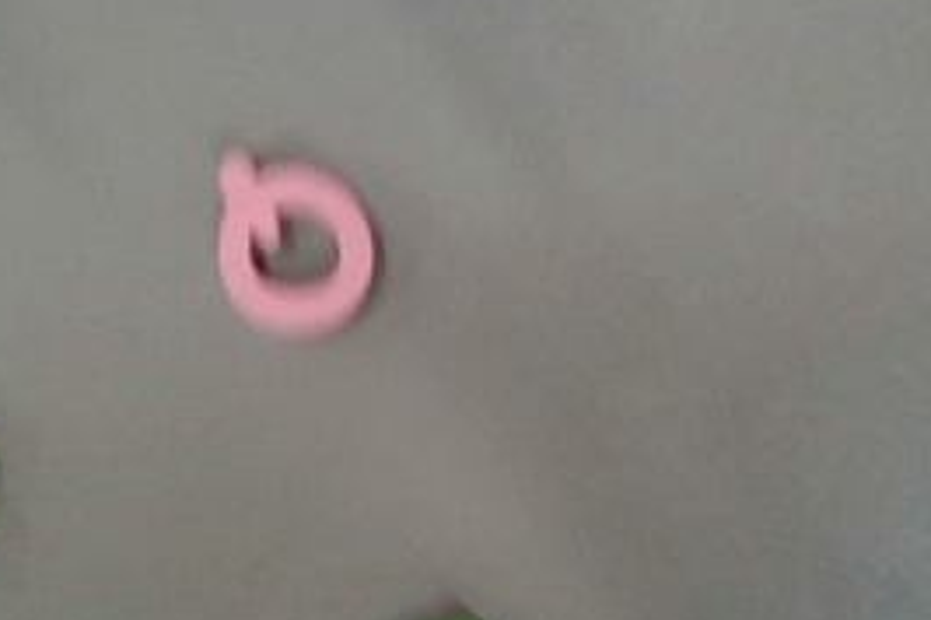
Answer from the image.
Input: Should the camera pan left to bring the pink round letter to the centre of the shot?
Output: yes
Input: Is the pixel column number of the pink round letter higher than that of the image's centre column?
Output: no
